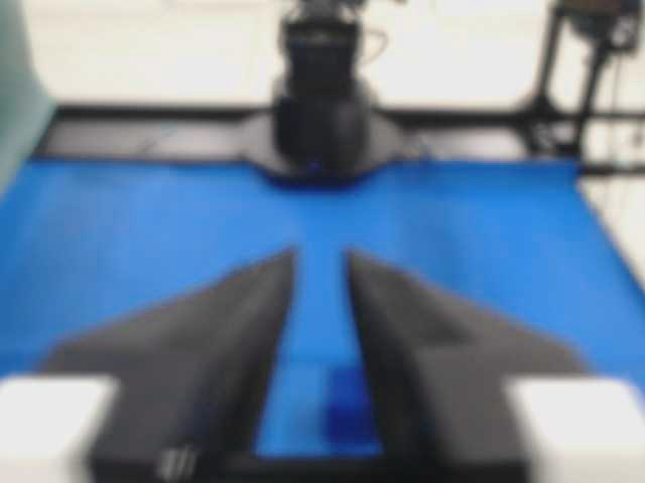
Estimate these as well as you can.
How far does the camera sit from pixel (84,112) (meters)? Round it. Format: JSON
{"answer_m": 0.95}
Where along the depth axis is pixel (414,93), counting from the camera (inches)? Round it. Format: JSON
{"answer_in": 80}
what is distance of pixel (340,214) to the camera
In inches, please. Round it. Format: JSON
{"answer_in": 28}
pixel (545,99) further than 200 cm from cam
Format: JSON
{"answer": false}
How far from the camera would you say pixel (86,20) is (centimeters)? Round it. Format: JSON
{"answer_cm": 298}
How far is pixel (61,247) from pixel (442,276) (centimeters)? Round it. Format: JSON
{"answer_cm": 39}
